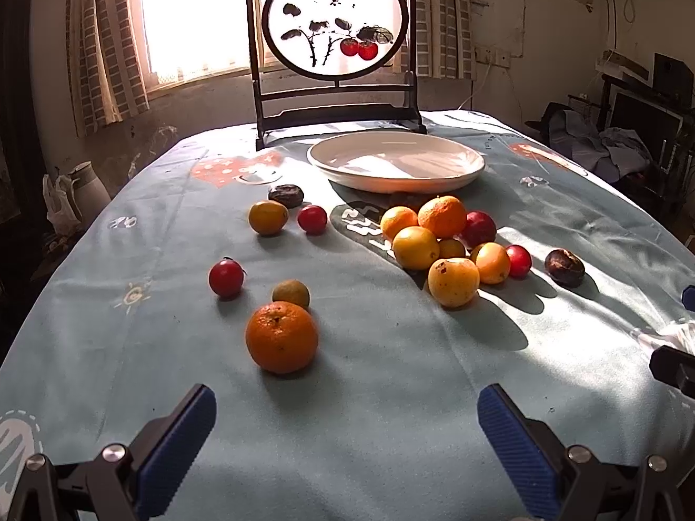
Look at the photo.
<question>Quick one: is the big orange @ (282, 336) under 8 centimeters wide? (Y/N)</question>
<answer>Y.</answer>
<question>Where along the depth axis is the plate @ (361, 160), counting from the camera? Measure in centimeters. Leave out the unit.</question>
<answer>47.7</answer>
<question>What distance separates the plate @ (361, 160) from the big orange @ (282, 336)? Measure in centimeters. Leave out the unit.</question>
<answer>38.0</answer>
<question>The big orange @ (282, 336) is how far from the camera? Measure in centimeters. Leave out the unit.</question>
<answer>18.3</answer>
